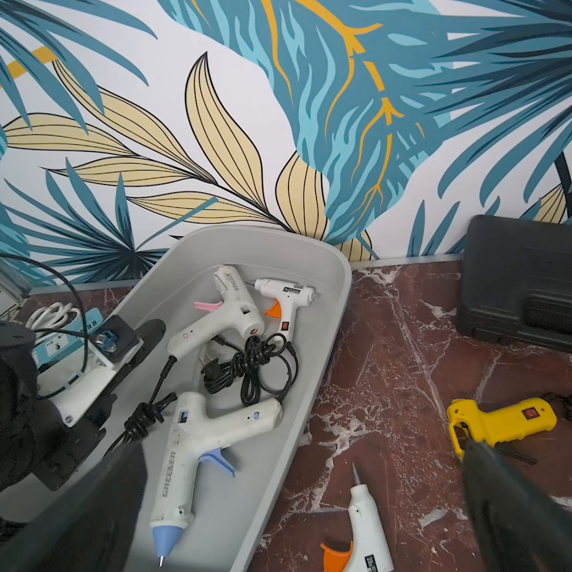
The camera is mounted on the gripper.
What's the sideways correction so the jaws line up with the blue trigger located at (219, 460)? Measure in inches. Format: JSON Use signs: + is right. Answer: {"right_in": -4.0}
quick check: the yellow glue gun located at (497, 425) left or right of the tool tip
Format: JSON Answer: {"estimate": "right"}
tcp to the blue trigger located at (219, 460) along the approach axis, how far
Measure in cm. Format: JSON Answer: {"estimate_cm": 20.2}
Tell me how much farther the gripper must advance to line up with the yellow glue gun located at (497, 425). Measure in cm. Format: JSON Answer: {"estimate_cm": 20.6}
